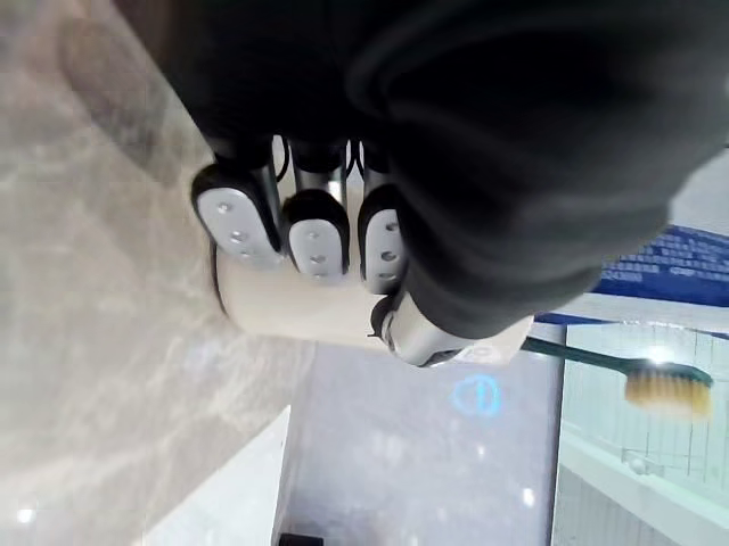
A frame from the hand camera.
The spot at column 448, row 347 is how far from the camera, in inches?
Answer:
Roughly 4.3 in.
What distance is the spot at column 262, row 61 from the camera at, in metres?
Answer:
Roughly 0.061 m.
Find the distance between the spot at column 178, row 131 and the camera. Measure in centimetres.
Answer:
Roughly 9.8 cm.
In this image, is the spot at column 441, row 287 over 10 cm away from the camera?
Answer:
No.
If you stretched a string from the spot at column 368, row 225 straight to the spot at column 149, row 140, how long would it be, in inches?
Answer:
Roughly 2.3 in.
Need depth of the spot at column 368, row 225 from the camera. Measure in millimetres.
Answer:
Roughly 95 mm.
